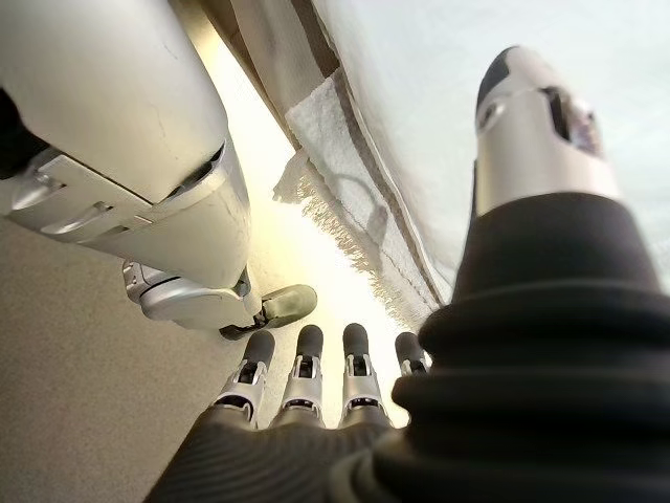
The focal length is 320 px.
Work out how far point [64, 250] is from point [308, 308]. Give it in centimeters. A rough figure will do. 45 centimeters.
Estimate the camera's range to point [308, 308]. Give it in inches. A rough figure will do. 22 inches.
